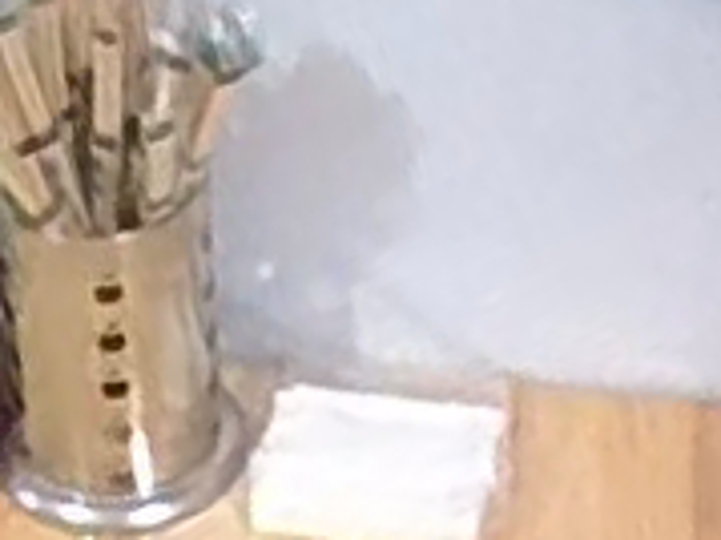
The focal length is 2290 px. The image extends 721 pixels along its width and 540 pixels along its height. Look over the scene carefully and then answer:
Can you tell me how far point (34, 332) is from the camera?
1.023m

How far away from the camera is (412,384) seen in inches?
43.55

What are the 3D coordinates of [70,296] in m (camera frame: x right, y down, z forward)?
(-0.126, 0.012, 0.994)

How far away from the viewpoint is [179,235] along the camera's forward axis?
1004 millimetres

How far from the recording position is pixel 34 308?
1.012 meters

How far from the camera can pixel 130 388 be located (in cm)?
103.2

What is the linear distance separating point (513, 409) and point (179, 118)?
24.6 centimetres

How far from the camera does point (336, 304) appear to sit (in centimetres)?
113.3

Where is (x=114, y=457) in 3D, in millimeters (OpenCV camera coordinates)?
(-113, 86, 1051)

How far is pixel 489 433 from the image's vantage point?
3.450ft

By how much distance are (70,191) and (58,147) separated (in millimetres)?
20

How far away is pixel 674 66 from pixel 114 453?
311 mm

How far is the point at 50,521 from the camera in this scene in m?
1.077

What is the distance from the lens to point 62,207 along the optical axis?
3.240ft

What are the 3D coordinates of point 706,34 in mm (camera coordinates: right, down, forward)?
(154, -105, 1042)

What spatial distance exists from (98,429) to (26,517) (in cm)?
10.1
